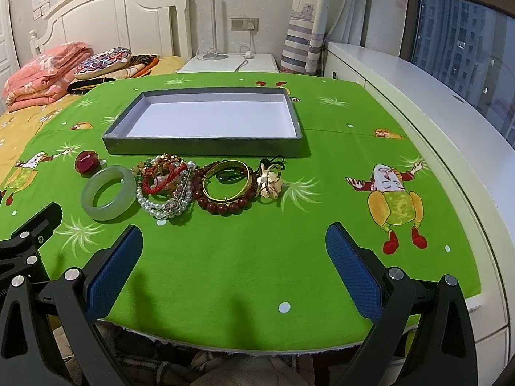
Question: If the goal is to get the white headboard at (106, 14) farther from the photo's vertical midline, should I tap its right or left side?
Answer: right

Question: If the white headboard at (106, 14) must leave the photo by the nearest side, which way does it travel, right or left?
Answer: left

